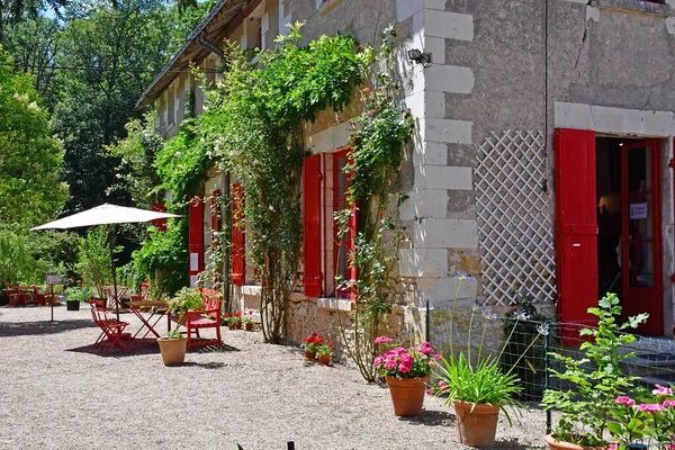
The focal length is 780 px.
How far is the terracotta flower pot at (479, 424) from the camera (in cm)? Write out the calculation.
Opposite edges: (454, 409), (499, 409)
True size ~ 29.8 cm
Size in the image = 499 - 454 = 45 px
Distance = focal length * true size / size in the image = 780 * 29.8 / 45 = 516.5 cm
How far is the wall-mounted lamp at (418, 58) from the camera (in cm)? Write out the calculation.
Opposite edges: (407, 54), (432, 61)
True size ~ 22.6 cm
Size in the image = sqrt((432 - 407)**2 + (61 - 54)**2) = 26 px
Distance = focal length * true size / size in the image = 780 * 22.6 / 26 = 678.0 cm
